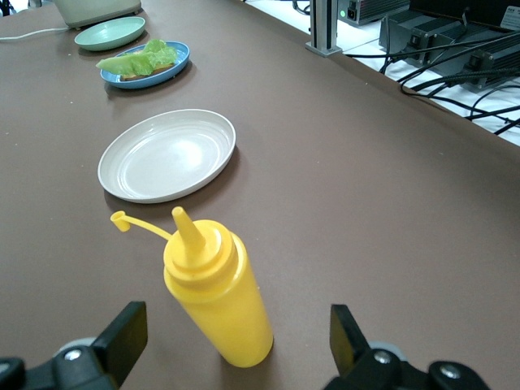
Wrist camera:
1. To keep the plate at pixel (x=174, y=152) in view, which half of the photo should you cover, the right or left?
right
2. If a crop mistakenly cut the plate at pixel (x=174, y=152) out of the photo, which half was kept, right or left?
right
